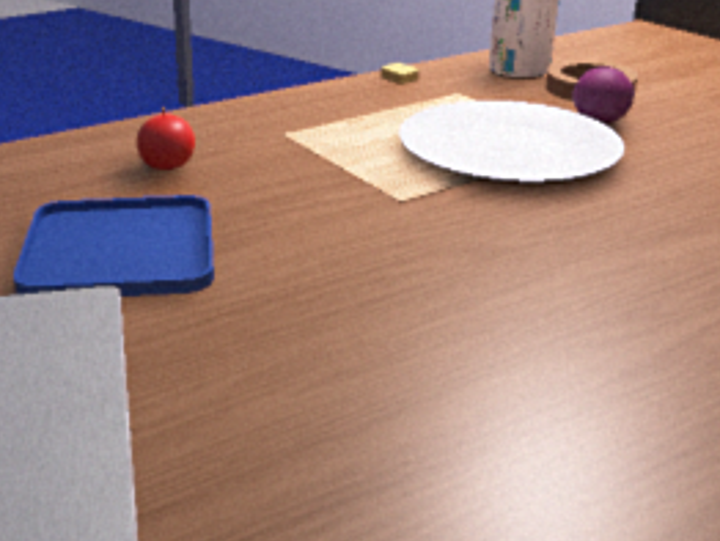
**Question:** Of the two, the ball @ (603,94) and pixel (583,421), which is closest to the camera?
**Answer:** pixel (583,421)

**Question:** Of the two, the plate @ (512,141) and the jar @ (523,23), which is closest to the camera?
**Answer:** plate

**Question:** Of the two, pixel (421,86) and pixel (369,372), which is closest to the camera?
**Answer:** pixel (369,372)

